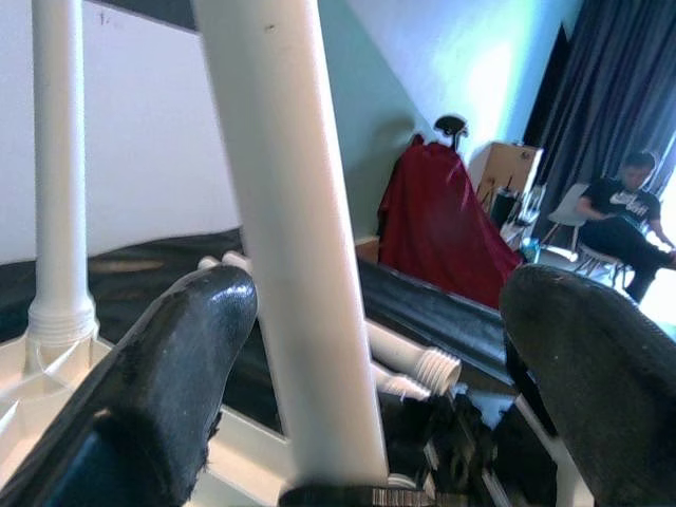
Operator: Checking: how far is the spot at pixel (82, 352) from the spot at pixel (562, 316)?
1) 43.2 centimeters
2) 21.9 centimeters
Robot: 1)
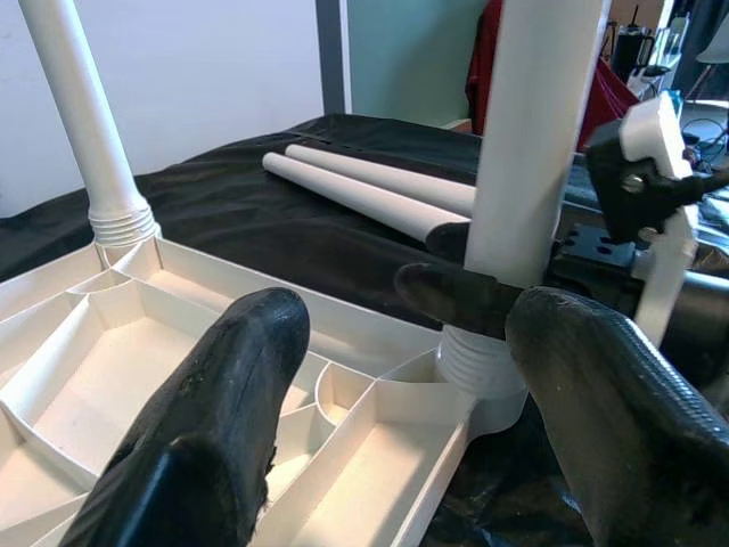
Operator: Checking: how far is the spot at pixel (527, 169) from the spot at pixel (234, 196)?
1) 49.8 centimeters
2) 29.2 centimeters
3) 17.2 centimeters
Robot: 1)
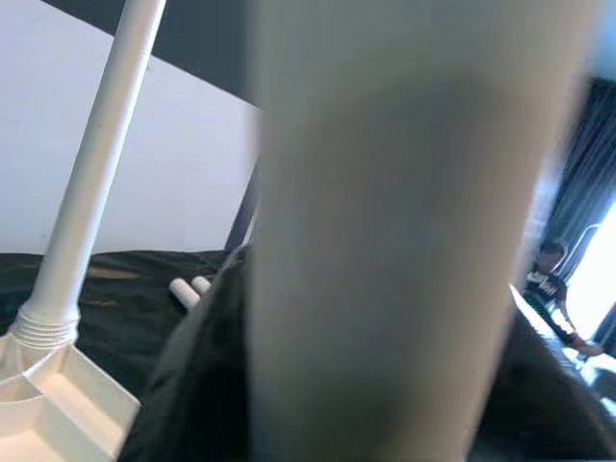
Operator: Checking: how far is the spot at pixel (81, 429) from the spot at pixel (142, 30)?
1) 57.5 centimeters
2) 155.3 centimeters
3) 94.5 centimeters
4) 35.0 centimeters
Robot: 4)
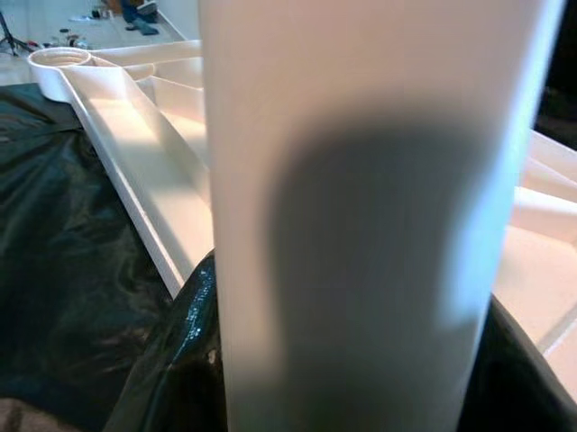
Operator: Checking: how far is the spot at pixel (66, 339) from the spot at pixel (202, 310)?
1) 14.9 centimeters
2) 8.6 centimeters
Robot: 1)
